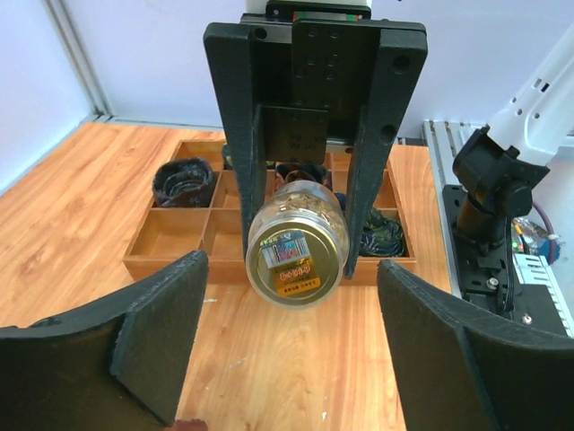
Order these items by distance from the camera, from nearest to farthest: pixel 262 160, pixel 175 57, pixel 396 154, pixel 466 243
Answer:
pixel 262 160 → pixel 466 243 → pixel 396 154 → pixel 175 57

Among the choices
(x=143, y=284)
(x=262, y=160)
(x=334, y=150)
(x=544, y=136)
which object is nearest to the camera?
(x=143, y=284)

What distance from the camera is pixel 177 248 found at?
19.03 inches

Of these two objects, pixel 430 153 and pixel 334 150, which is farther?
pixel 430 153

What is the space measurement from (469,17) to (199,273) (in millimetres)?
668

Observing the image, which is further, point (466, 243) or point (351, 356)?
point (466, 243)

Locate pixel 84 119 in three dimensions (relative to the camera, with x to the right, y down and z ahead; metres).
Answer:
(-0.467, -0.222, 0.779)

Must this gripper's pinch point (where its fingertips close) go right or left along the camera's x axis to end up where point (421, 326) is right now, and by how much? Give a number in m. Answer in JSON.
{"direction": "right", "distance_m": 0.036}

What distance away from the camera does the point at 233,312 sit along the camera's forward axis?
1.353 ft

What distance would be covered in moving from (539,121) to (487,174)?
0.226ft

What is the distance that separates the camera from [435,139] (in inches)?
26.41

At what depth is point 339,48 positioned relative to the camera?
16.3cm

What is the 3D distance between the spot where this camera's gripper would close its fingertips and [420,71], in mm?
102

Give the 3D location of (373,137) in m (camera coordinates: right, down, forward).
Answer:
(0.040, -0.040, 0.174)

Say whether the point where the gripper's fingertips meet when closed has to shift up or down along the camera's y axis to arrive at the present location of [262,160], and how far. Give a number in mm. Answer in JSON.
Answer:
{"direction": "up", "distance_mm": 52}

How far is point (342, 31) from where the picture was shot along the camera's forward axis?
157mm

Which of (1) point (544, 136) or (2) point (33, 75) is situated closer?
(1) point (544, 136)

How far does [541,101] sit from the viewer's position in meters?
0.337

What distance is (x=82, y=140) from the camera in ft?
2.271

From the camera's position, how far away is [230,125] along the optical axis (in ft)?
0.580

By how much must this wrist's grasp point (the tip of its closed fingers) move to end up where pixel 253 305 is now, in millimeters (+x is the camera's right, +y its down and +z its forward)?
(-46, 85, 269)

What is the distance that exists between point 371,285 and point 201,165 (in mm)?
290

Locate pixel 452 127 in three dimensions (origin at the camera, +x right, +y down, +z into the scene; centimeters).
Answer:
(32.2, -18.4, 70.1)

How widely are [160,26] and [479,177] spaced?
63.8 centimetres

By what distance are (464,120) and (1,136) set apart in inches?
34.12

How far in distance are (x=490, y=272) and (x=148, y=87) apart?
2.463 ft

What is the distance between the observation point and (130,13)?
2.193 feet
